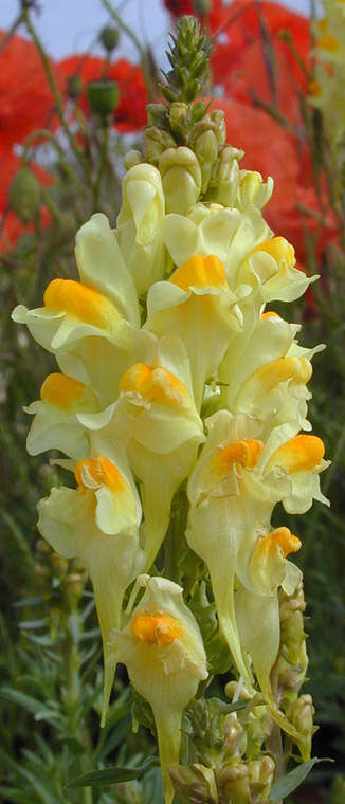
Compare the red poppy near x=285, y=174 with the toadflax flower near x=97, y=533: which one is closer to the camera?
The toadflax flower is nearer.

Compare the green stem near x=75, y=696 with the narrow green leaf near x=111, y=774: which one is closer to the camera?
The narrow green leaf is nearer.

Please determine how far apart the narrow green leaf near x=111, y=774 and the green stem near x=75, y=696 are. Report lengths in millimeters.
65 millimeters or so.

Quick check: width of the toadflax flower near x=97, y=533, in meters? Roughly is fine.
The toadflax flower near x=97, y=533: about 0.01 meters.

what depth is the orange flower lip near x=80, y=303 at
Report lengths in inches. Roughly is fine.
Roughly 7 inches.

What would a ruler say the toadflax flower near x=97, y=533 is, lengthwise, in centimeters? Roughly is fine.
It comes to about 3 centimeters.

